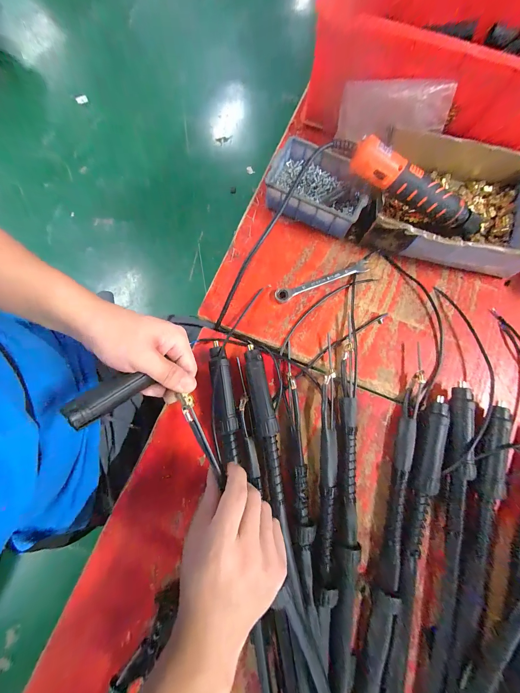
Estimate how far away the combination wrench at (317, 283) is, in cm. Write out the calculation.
Edge pixels: (274, 298), (367, 266)
Physical span across the view ≈ 14.9 cm
Apparent span = √((367 - 274)² + (298 - 266)²) = 98 px
Focal length ≈ 260 px
Depth = focal length · physical span / apparent span = 260 · 14.9 / 98 = 39.5 cm
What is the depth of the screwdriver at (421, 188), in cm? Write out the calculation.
Edge pixels: (356, 146), (476, 234)
Physical span across the view ≈ 21.0 cm
Apparent span = √((476 - 356)² + (234 - 146)²) = 149 px
Depth = focal length · physical span / apparent span = 260 · 21.0 / 149 = 36.6 cm
